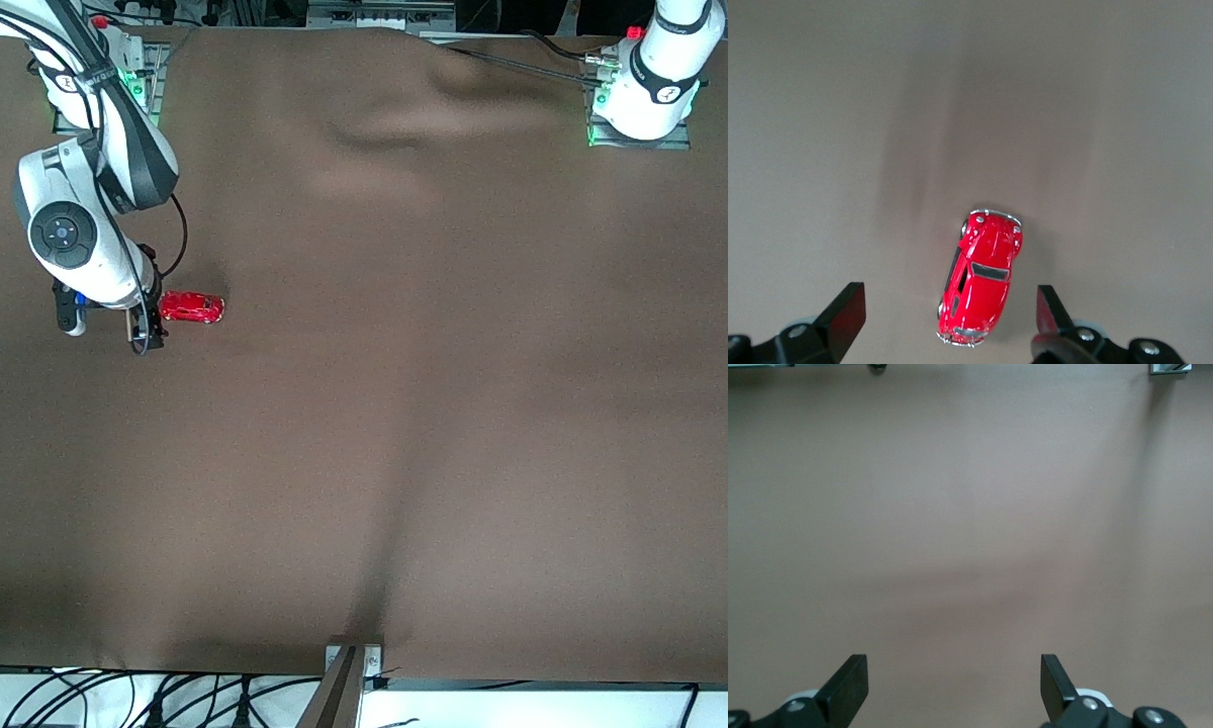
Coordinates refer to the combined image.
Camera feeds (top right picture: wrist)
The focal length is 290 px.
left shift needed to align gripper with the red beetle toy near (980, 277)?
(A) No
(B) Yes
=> A
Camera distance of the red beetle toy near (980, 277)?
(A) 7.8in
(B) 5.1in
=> A
